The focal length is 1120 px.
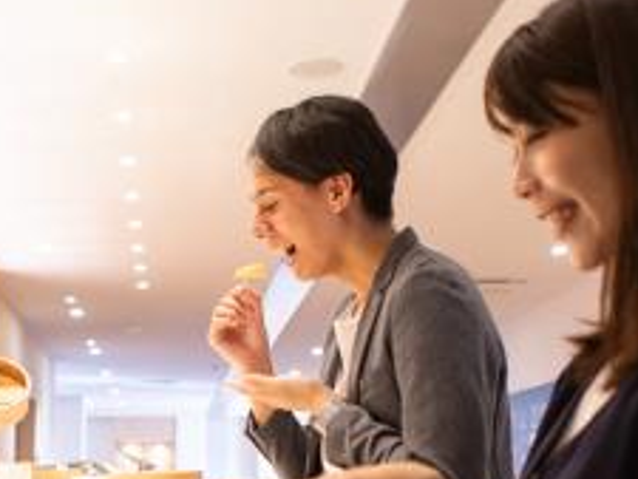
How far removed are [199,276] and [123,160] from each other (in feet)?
13.5

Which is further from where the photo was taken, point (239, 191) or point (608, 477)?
point (239, 191)

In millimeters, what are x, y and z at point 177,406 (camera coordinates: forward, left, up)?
(28198, 3626, -4267)

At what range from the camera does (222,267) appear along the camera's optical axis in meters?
11.0

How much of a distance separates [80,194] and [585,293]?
502cm

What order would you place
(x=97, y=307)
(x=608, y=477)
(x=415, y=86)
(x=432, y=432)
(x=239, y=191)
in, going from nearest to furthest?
1. (x=608, y=477)
2. (x=432, y=432)
3. (x=415, y=86)
4. (x=239, y=191)
5. (x=97, y=307)

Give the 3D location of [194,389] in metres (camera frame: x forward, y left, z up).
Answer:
(25.24, 2.85, -3.42)

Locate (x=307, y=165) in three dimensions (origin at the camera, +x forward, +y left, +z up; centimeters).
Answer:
(175, 2, 11)

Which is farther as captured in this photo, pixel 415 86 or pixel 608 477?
pixel 415 86

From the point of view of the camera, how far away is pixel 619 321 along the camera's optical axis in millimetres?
855

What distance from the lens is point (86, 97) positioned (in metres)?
6.19

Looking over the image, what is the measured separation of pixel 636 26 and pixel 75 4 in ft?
14.6

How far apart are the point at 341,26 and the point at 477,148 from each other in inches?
62.6

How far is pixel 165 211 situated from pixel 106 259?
1969mm

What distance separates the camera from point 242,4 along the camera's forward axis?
5.14 meters

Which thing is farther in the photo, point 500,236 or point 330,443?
point 500,236

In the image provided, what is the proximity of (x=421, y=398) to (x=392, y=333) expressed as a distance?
0.14 meters

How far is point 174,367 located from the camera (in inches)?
777

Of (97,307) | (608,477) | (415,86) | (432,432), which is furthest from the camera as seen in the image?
(97,307)

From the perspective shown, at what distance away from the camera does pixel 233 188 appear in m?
8.22

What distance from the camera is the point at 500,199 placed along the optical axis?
7.82 m

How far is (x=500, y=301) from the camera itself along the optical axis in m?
11.8

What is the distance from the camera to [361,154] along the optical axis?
5.79ft
